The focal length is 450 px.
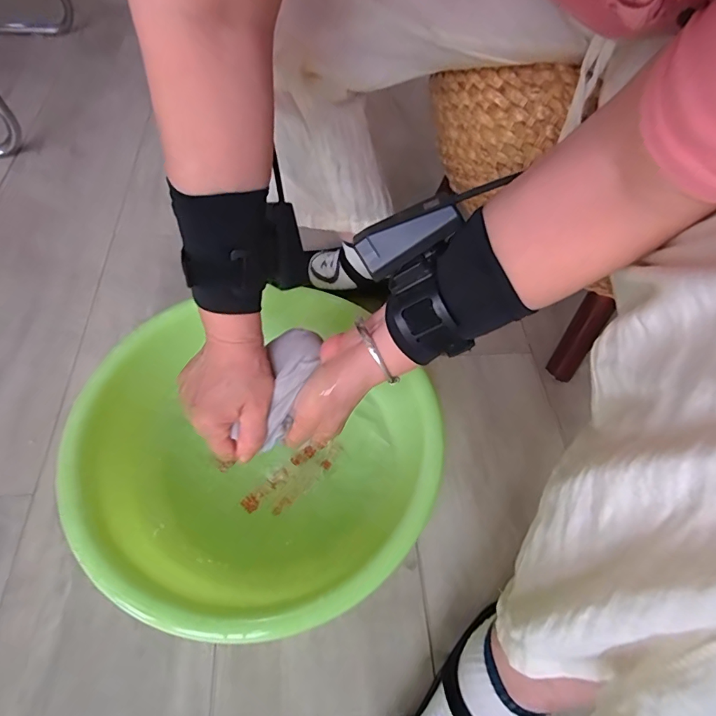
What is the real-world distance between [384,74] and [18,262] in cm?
58.2

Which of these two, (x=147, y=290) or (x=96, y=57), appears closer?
(x=147, y=290)

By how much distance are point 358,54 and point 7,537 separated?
0.572 metres

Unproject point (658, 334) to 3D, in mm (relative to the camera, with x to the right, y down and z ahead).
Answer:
(136, -10, 202)

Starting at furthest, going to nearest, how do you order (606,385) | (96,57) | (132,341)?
(96,57)
(132,341)
(606,385)

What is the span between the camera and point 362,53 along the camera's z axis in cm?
37.7

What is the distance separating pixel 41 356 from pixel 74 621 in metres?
0.315

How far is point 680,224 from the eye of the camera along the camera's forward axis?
21.3 cm

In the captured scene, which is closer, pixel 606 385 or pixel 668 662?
pixel 668 662

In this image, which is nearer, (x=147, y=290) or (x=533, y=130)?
(x=533, y=130)

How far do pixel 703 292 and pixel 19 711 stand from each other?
0.575 metres

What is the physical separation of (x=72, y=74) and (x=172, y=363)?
2.599ft

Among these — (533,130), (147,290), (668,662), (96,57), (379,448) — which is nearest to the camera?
(668,662)

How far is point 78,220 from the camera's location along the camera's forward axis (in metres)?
0.701

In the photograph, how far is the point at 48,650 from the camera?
0.403 metres

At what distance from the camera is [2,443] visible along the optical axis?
1.647 ft

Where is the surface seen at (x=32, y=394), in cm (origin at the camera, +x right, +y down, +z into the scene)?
(-38.9, 4.4, 53.3)

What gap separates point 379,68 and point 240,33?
0.625 feet

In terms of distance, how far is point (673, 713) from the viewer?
18.1 centimetres

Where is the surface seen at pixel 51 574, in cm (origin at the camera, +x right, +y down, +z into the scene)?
(-29.6, 21.0, 43.3)

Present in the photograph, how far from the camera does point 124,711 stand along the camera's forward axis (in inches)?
15.15

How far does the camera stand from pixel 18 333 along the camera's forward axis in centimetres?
57.7

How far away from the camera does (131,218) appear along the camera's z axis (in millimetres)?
700
